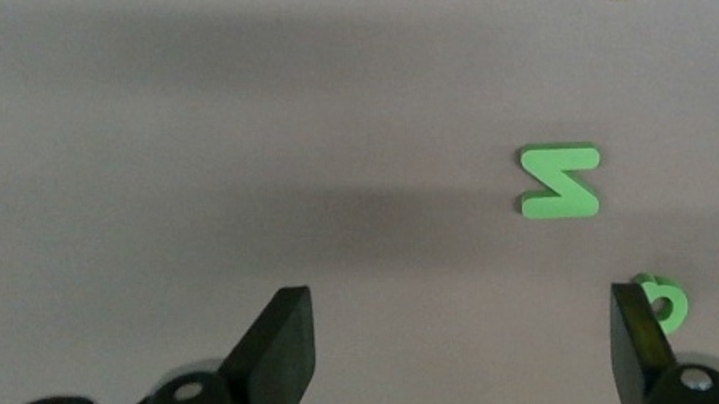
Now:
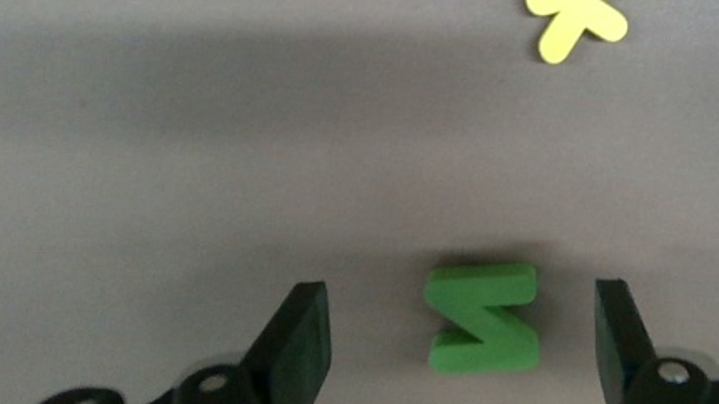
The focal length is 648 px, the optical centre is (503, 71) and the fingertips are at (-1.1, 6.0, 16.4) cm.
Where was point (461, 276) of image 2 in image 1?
[546, 148]
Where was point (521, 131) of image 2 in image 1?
[592, 47]
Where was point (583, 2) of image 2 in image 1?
out of view
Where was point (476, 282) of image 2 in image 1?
[556, 152]
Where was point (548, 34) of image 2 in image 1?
out of view
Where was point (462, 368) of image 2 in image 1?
[545, 213]
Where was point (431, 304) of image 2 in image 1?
[525, 167]
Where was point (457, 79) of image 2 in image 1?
[549, 8]
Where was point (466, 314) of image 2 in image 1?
[548, 174]
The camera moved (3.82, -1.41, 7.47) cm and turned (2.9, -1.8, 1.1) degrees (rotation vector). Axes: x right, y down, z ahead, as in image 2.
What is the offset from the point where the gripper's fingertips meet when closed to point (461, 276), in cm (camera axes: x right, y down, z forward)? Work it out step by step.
Same point in image 1: (546, 148)
Lens distortion: small
Corrected for the turn = (546, 148) rotated by (-2.9, 1.8, -1.1) degrees = (569, 181)
Parallax in x = 569 - 461 = 108 px
Pixels from centre = 569 - 503 = 66 px
Depth = (focal length * move right - pixels from centre * move ahead) / parallax = (648 * 3.82 - 66 * 7.47) / 108 = (2475.36 - 493.02) / 108 = 1982.34 / 108 = 18.4 cm
Right of the camera = (x - centre x) * depth / focal length = (461 - 503) * 18.4 / 648 = -1.2 cm
Down from the camera = (y - centre y) * depth / focal length = (276 - 71) * 18.4 / 648 = 5.8 cm
Offset = (right, down, depth) - fingertips = (-1.2, 5.8, 18.4) - (-1.1, 6.0, 16.4) = (-0.1, -0.2, 2.0) cm
Between the fingers? no
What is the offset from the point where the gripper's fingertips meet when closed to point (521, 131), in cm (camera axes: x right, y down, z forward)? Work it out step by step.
Same point in image 1: (592, 47)
Lens distortion: small
Corrected for the turn = (592, 47) rotated by (-2.9, 1.8, -1.1) degrees = (613, 78)
Parallax in x = 613 - 521 = 92 px
Pixels from centre = 613 - 503 = 110 px
Depth = (focal length * move right - pixels from centre * move ahead) / parallax = (648 * 3.82 - 110 * 7.47) / 92 = (2475.36 - 821.7) / 92 = 1653.66 / 92 = 18.0 cm
Right of the camera = (x - centre x) * depth / focal length = (521 - 503) * 18.0 / 648 = 0.5 cm
Down from the camera = (y - centre y) * depth / focal length = (131 - 71) * 18.0 / 648 = 1.7 cm
Offset = (right, down, depth) - fingertips = (0.5, 1.7, 18.0) - (-1.1, 6.0, 16.4) = (1.6, -4.3, 1.6) cm
Between the fingers? no
